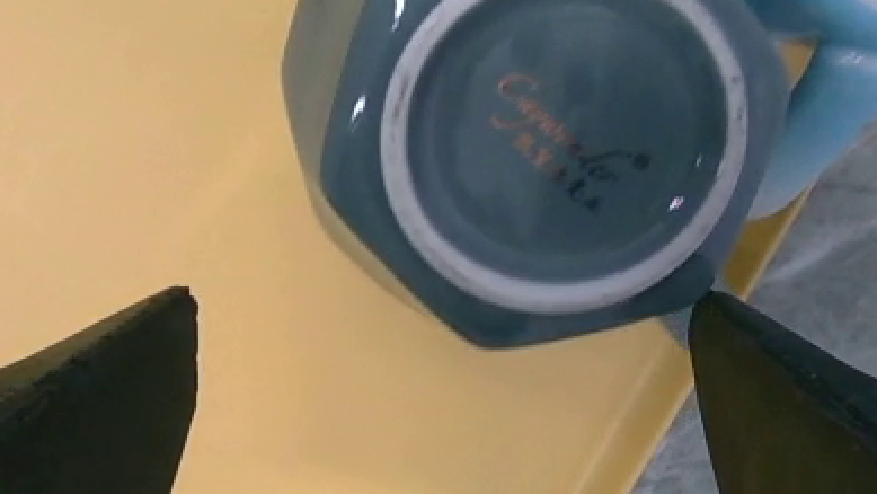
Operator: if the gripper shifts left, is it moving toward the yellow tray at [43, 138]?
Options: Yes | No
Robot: Yes
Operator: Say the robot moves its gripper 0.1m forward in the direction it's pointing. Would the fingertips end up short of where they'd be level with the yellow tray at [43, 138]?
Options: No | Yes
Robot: No
